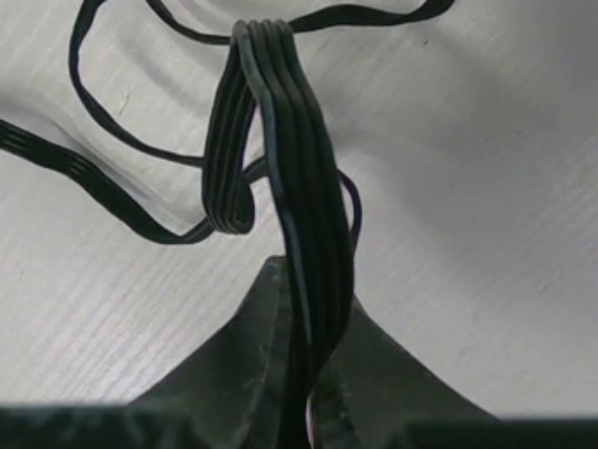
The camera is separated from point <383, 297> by 202 millimetres.
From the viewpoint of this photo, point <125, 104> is 203 millimetres away.
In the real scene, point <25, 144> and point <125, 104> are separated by 34 millimetres, point to point.
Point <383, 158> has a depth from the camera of 191 millimetres.
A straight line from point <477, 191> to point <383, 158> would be 25 millimetres long.
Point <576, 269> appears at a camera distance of 188 millimetres.
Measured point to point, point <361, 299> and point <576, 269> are 56 millimetres apart.
